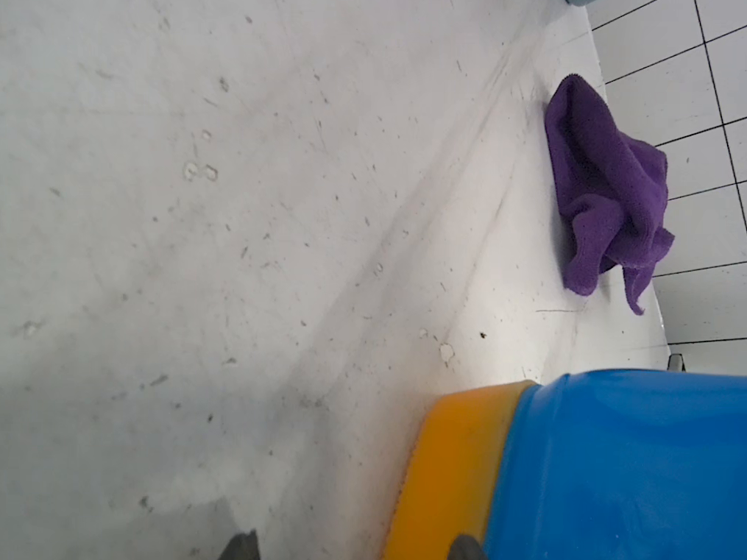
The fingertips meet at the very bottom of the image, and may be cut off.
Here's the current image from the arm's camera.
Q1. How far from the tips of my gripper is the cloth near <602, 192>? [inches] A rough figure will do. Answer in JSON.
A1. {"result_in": 11}

